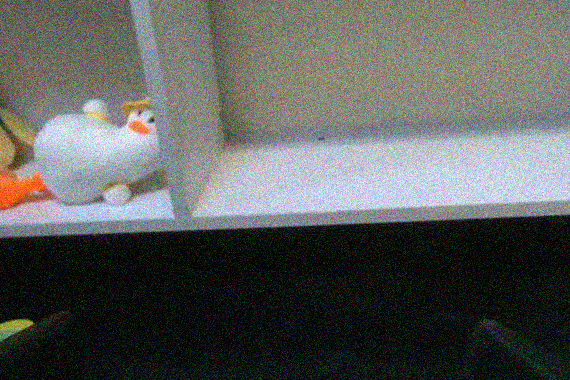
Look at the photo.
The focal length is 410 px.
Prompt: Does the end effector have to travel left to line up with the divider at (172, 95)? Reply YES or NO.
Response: YES

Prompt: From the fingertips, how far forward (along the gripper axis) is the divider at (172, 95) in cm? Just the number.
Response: 22.2

